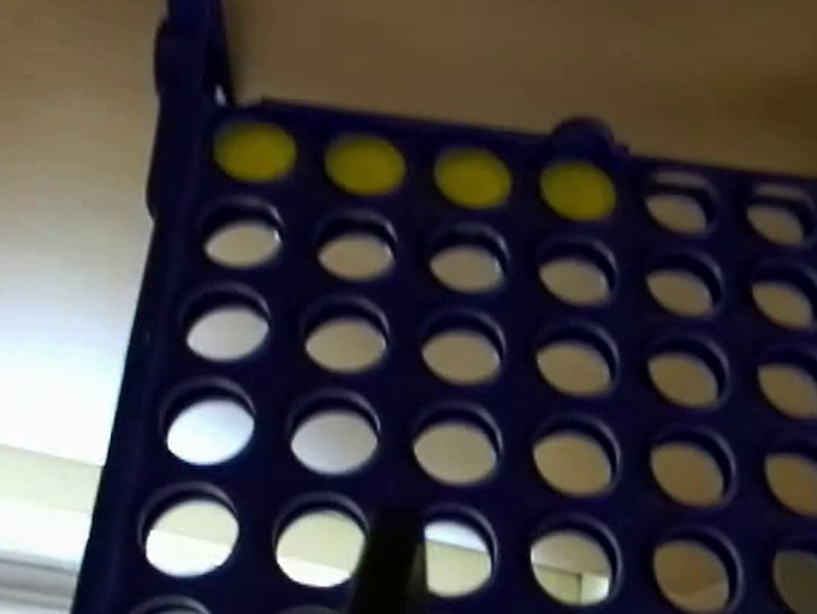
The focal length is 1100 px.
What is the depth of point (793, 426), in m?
0.34
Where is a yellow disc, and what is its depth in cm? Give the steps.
Pixel: (364, 160)
Edge pixels: (325, 164), (404, 164)
Apparent size = 404 - 325 = 79 px
Real size ~ 2.6 cm
Depth = focal length * real size / apparent size = 1100 * 2.6 / 79 = 36.2 cm
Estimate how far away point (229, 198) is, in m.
0.34
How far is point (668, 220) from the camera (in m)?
0.38
